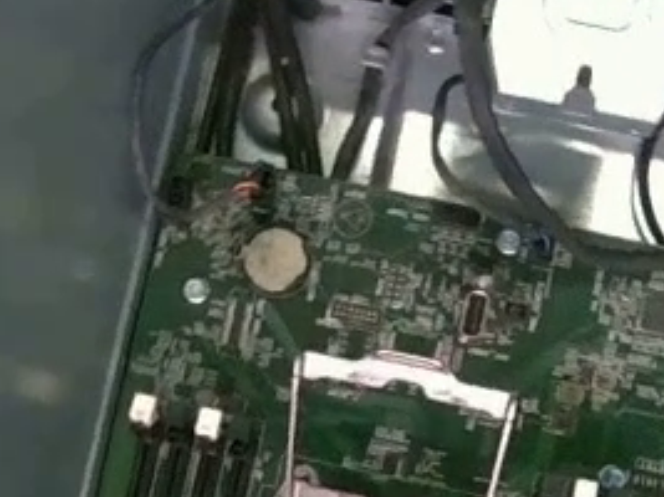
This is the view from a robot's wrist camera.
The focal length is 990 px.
(1) Work out how far the cpu cover seen at (384, 371) is from the camera's viewpoint.
Solution: 10.4 inches
(2) How much deeper does pixel (272, 460) sit in the image than pixel (55, 50)?
Solution: 2.7 inches
(3) I need to know: is pixel (625, 242) over 8 inches from the camera?
Solution: Yes
